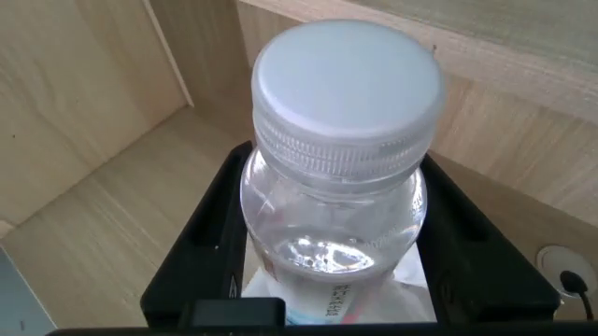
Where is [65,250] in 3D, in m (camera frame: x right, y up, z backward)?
(-0.300, -0.108, -0.390)

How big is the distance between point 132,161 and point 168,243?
0.17m

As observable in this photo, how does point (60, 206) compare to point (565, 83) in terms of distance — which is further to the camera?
point (60, 206)

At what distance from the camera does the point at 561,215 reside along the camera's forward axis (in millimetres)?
360

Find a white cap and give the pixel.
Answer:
(348, 91)

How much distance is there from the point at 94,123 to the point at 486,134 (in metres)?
0.52

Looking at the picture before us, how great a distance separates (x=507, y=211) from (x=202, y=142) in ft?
1.42

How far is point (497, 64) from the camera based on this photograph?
164 millimetres

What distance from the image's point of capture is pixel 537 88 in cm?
15.9

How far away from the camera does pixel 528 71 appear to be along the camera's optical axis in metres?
0.16

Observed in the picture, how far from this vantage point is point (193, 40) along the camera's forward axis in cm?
46.9

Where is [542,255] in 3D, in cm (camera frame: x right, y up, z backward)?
(27.3, -9.8, -33.6)

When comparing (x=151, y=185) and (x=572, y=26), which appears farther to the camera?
(x=151, y=185)

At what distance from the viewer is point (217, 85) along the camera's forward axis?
1.786ft

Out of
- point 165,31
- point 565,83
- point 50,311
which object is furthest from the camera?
point 165,31

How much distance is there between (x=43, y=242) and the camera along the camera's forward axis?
401 millimetres

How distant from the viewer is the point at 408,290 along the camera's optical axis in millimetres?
315
